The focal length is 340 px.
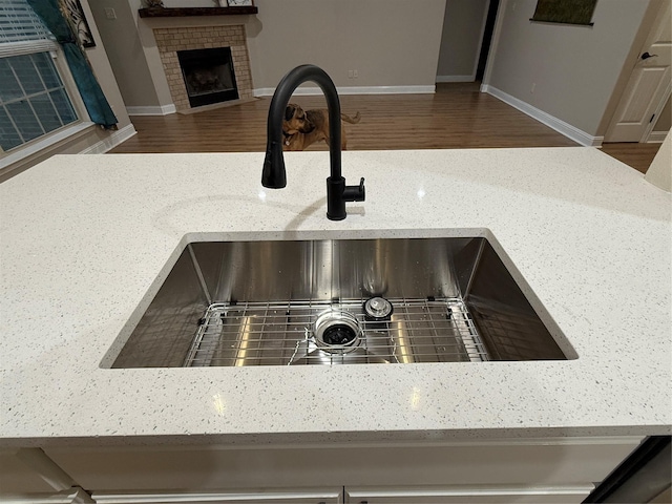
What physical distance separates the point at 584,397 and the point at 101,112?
14.2 ft

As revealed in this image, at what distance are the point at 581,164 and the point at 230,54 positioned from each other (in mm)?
5313

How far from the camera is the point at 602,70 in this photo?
10.6ft

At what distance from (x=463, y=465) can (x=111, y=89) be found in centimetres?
477

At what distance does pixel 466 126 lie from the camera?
413cm

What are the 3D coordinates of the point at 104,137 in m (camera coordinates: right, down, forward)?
(-2.51, -1.25, 3.72)

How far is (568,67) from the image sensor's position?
367 cm

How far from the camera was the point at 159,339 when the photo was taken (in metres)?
0.65

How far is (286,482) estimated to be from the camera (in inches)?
20.2

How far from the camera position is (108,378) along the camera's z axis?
0.44 meters

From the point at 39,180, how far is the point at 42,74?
3.10 m

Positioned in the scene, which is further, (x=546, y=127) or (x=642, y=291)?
(x=546, y=127)

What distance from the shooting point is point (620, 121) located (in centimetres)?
334

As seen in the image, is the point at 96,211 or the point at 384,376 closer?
the point at 384,376

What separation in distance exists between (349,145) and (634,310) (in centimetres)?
330

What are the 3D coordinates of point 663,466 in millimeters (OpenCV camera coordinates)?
(439, 288, 461)

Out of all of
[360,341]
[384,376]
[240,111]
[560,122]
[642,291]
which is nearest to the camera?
[384,376]

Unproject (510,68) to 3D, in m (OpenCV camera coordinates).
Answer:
(2.50, -2.62, 4.90)

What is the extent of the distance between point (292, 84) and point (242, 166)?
1.79 ft

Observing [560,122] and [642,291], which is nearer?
[642,291]

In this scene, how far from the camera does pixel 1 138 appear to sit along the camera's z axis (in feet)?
8.68

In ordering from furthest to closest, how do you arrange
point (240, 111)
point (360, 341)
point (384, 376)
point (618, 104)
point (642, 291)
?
1. point (240, 111)
2. point (618, 104)
3. point (360, 341)
4. point (642, 291)
5. point (384, 376)

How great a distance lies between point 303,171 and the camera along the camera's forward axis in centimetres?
102
